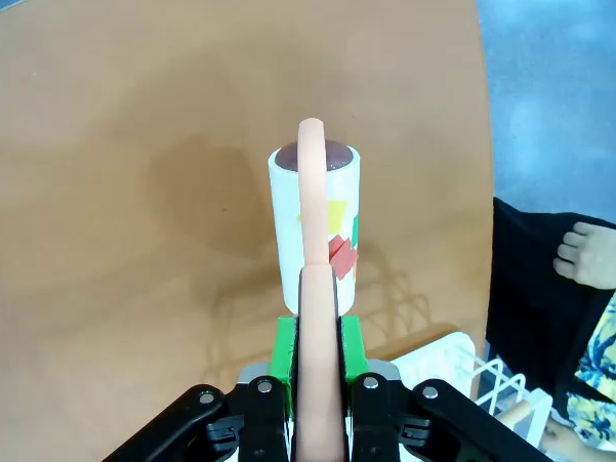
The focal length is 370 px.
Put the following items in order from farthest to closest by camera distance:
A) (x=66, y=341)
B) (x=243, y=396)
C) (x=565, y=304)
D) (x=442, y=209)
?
(x=565, y=304), (x=442, y=209), (x=66, y=341), (x=243, y=396)

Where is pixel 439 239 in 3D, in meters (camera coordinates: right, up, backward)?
(0.123, -0.007, -0.335)

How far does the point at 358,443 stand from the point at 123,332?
0.770 feet

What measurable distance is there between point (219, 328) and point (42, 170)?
18.1 cm

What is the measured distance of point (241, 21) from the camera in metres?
0.231

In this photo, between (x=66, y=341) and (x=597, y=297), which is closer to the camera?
(x=66, y=341)

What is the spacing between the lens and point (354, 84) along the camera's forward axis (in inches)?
10.63

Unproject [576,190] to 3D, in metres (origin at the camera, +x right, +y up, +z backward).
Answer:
(1.412, 0.226, -1.593)

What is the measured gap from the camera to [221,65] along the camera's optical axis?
9.26 inches

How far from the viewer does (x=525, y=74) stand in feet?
4.252

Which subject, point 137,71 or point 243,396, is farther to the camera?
point 137,71

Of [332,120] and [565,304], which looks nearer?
[332,120]

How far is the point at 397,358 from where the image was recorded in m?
0.357

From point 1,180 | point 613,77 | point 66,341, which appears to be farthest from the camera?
point 613,77

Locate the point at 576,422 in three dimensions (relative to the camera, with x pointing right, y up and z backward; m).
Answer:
(0.462, -0.328, -0.457)

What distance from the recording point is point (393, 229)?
0.314 meters

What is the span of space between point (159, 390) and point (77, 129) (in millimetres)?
218

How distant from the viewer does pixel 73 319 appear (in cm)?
24.1

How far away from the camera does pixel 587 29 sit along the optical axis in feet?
4.525

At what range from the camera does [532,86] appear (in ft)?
4.346

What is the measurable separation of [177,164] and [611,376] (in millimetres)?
609

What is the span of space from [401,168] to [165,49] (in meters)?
0.206

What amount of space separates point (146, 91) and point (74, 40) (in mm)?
69
